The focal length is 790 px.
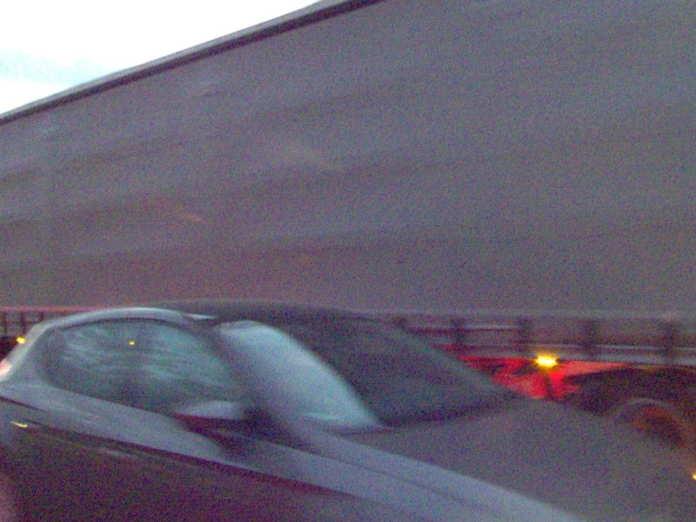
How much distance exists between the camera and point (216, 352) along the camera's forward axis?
5341mm

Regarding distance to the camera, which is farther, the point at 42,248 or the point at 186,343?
the point at 42,248

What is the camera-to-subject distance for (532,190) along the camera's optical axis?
223 inches

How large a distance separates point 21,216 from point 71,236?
1244 mm

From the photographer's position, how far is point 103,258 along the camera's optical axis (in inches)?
368

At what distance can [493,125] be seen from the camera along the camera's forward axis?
19.2 ft

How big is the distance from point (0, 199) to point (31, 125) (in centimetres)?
126

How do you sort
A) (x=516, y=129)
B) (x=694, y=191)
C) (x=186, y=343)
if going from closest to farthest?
(x=694, y=191) → (x=186, y=343) → (x=516, y=129)

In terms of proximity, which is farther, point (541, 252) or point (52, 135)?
point (52, 135)

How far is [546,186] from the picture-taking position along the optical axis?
5612 millimetres

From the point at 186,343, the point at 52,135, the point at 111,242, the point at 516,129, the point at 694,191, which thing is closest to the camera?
the point at 694,191

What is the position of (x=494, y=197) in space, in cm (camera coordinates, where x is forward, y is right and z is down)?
(586, 109, -46)

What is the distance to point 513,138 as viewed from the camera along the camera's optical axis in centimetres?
582

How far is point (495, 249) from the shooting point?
231 inches

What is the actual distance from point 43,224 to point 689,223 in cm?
816

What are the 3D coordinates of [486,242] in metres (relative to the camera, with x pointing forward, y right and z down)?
(5.90, 1.05, -0.13)

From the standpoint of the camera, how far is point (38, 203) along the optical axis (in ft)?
33.9

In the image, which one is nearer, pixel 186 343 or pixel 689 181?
pixel 689 181

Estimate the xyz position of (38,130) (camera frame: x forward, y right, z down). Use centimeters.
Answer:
(1040, -406, -167)

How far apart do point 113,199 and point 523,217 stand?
17.5 ft

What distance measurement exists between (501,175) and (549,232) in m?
0.57

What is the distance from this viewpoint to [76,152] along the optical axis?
974 centimetres

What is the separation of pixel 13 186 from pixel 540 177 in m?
7.91
